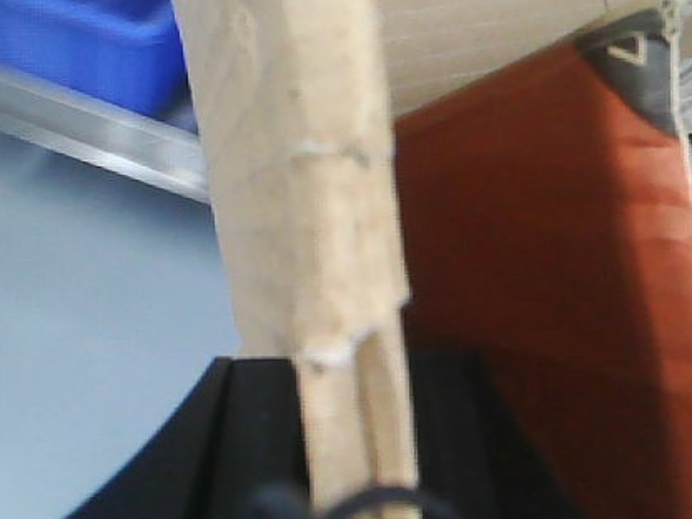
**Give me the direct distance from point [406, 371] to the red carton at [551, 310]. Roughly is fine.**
They're about 76 mm apart.

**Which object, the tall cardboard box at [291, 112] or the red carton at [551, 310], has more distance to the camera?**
The red carton is deeper.

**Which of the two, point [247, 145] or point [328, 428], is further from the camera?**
I'd go with point [247, 145].

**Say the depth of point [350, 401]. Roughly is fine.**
Somewhere near 81 mm.

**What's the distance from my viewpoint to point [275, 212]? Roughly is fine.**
Point [275, 212] sits about 94 mm away.

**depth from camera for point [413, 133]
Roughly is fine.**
Estimated at 207 mm.

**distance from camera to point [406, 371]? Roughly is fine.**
Roughly 89 mm.

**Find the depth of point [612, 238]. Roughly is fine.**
Roughly 131 mm from the viewpoint.

